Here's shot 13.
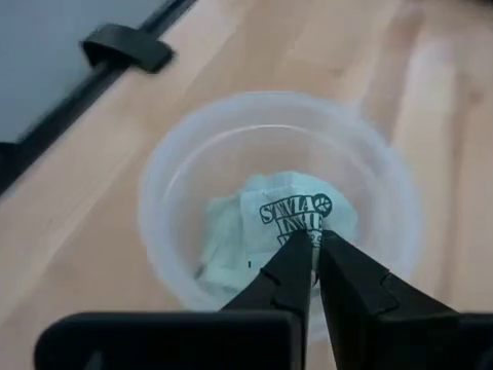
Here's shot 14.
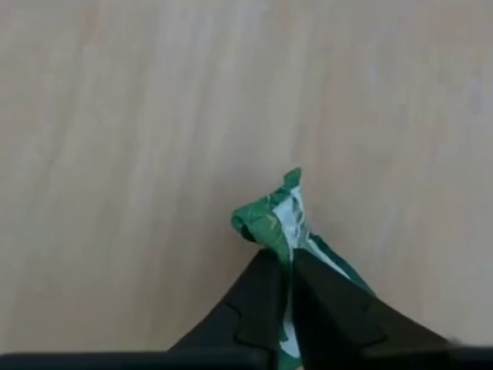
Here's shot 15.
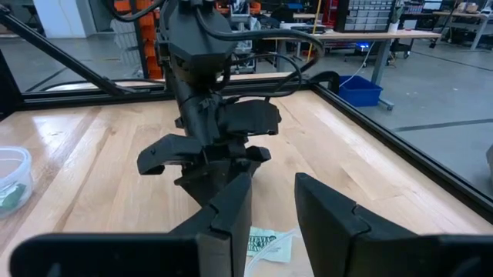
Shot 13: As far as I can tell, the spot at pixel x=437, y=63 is 28 cm from the camera.
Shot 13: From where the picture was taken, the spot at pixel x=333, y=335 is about 8 cm away.
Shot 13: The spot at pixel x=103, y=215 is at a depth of 18 cm.
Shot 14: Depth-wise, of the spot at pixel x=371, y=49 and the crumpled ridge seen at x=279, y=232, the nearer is the crumpled ridge seen at x=279, y=232.
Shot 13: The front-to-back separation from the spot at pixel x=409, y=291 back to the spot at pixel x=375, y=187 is 14 cm.
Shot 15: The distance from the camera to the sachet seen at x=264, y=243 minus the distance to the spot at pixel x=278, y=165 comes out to -13 cm.
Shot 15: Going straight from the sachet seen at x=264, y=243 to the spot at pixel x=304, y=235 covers 19 cm.
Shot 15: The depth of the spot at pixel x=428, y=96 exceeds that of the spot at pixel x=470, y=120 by 60 cm.
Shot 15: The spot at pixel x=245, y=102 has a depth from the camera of 26 cm.
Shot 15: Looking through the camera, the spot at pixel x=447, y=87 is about 348 cm away.
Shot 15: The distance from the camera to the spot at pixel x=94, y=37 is 516 cm.
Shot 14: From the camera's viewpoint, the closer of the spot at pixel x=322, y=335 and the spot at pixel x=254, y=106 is the spot at pixel x=322, y=335.
